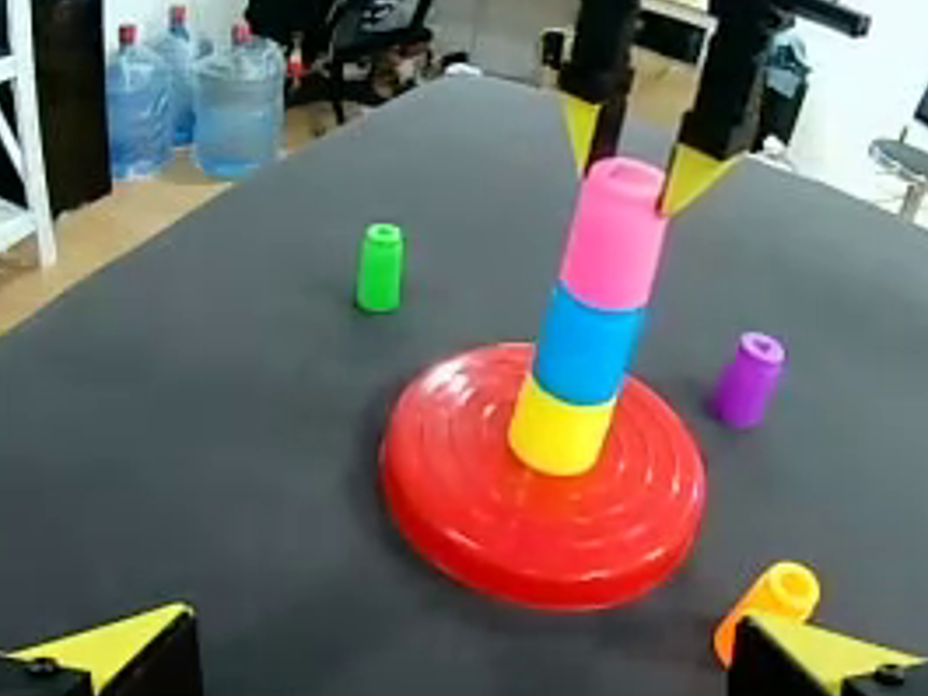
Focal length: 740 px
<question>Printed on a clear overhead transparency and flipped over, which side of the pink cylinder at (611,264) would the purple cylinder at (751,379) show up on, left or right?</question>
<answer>left</answer>
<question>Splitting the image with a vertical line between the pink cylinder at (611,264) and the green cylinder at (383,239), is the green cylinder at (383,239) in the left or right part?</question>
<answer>left</answer>
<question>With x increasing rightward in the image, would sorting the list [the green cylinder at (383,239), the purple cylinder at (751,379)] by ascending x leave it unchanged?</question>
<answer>yes</answer>
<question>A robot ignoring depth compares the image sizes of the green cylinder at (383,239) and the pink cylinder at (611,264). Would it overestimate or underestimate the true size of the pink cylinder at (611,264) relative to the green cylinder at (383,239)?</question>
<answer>overestimate</answer>
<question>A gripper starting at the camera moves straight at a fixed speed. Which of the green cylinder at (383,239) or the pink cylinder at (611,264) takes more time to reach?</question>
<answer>the green cylinder</answer>
